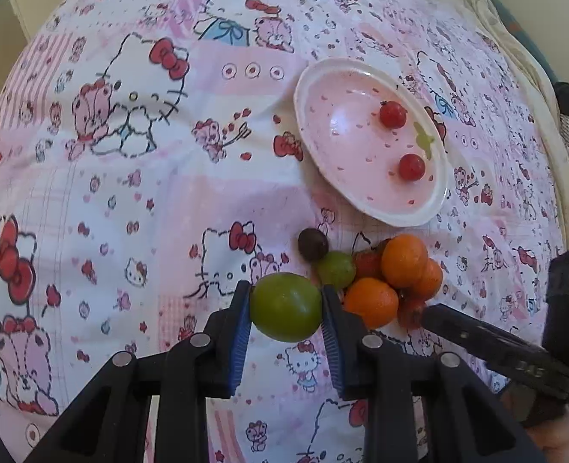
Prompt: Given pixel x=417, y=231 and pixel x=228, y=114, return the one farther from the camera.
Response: Pixel x=417, y=231

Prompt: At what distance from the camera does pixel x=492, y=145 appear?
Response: 33.3 centimeters

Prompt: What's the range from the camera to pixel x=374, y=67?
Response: 26.2 centimeters

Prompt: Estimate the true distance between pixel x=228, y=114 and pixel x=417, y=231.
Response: 21.8 centimeters

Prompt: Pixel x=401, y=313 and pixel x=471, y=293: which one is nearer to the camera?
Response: Pixel x=401, y=313

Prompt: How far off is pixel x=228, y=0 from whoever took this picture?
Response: 21.8 centimeters

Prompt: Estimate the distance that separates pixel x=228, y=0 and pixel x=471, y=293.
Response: 45.7 centimeters

